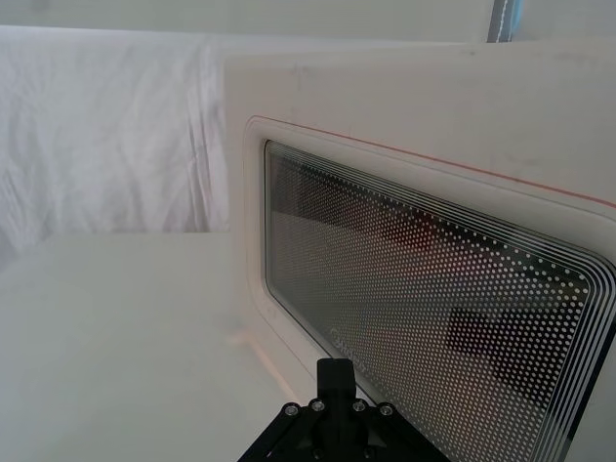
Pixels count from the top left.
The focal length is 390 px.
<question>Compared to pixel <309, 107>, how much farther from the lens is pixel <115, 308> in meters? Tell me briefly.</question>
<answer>0.211 metres.</answer>
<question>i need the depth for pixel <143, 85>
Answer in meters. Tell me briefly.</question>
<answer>Pixel <143, 85> sits about 0.597 metres away.</answer>
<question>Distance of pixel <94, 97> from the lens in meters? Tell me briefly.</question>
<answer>It's roughly 0.595 metres from the lens.</answer>
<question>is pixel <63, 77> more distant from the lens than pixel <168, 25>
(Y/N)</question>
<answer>N</answer>
